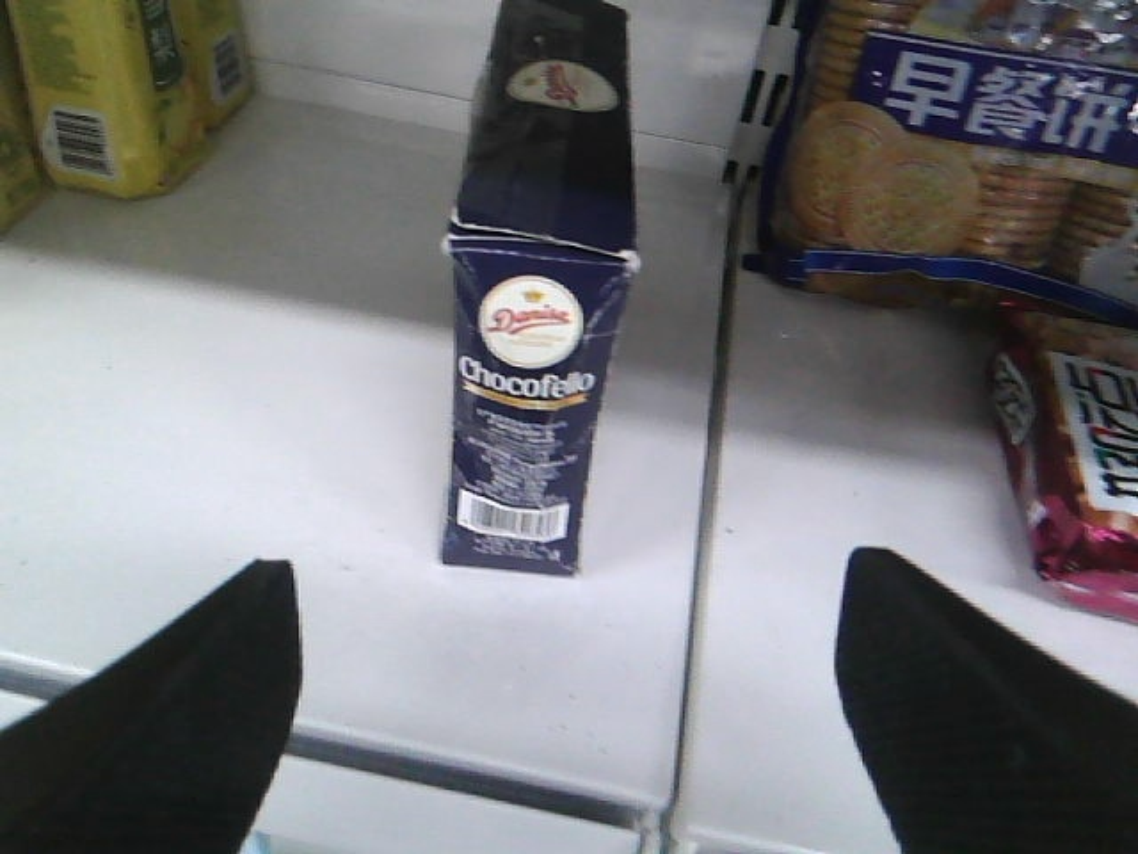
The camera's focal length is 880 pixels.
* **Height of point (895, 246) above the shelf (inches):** 1.4
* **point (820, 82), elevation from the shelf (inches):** 3.4
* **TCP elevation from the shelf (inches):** 4.6
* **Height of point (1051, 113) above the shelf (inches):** 3.7
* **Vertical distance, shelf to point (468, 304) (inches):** 4.0
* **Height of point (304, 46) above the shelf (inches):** 1.2
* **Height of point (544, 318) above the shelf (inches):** 4.0
